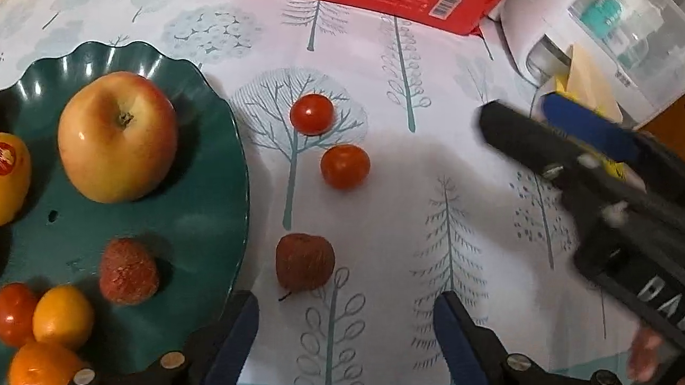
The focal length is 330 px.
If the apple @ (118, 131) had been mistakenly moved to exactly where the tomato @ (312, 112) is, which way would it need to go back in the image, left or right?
left
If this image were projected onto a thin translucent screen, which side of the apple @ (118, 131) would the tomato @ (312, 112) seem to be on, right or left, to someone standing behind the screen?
left
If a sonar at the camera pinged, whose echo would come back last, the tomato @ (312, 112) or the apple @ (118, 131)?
the tomato
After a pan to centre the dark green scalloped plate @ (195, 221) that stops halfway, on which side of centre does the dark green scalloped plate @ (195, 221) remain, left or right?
left
